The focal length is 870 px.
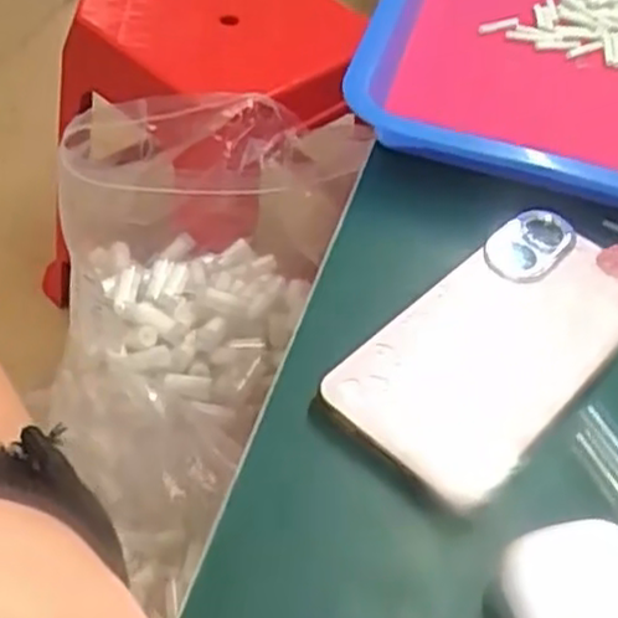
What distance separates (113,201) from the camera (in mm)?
921

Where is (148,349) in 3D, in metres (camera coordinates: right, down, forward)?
(-0.140, 0.035, 0.757)

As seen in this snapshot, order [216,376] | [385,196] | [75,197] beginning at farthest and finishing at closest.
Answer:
[75,197], [216,376], [385,196]

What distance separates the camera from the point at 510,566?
288 millimetres

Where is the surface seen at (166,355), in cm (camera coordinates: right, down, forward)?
(-12.5, 4.1, 76.4)

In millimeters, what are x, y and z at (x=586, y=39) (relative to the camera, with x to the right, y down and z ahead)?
(178, -173, 551)

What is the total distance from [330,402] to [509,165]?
0.162 m

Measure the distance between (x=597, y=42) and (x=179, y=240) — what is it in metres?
0.536

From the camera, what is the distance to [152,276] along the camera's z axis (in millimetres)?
833

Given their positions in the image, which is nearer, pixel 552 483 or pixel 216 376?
pixel 552 483

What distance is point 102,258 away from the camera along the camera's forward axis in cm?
88.4

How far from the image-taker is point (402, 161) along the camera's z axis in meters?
0.453

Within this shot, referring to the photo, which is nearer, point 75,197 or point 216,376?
point 216,376

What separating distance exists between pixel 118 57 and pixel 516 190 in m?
0.623

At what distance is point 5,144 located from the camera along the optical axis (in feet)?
4.756

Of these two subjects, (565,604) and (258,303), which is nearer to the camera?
(565,604)

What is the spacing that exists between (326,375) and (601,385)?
116 millimetres

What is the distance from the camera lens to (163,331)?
0.761 meters

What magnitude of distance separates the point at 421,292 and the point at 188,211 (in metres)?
0.596

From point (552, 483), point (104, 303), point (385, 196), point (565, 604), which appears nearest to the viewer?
point (565, 604)

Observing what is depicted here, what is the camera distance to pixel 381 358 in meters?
0.350

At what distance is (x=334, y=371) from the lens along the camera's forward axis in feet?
1.117

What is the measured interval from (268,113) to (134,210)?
0.584 ft
